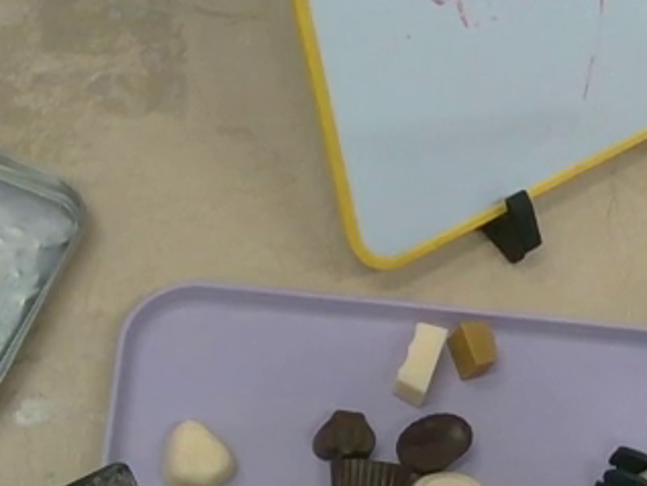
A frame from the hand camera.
[INFO] deeper object, the spot at (635, 197) vs the spot at (421, 62): The spot at (635, 197).
[INFO] camera-to-cream stick located at (419, 362) distance: 409 mm.
[INFO] straight-line distance the cream stick located at (419, 362) to the spot at (635, 197): 190 mm.
[INFO] real distance the spot at (576, 74) to the spot at (582, 101): 16 mm.
[INFO] the spot at (66, 274) depth estimate: 431 mm.
